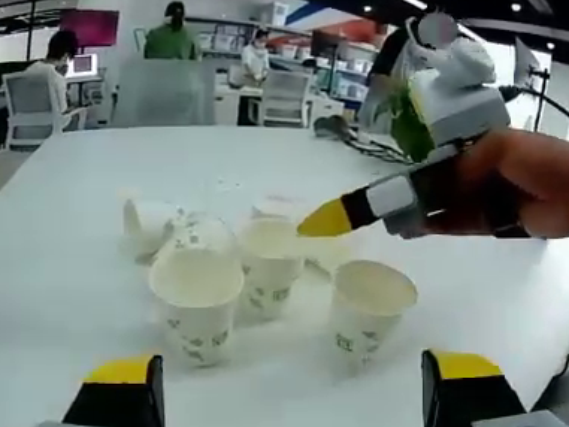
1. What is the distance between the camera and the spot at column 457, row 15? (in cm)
390.1
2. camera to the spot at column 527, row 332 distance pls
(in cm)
30.5
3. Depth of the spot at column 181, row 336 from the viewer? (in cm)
22.7
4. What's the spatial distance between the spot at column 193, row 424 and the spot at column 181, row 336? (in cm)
7.2
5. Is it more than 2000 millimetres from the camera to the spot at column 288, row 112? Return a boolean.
true
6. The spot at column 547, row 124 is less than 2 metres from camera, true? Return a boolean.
false
